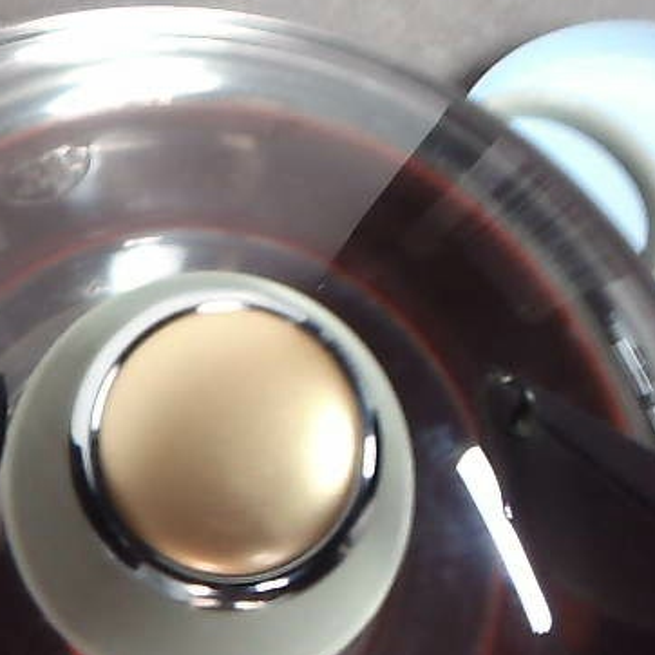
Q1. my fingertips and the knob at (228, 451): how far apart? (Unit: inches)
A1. 0.5

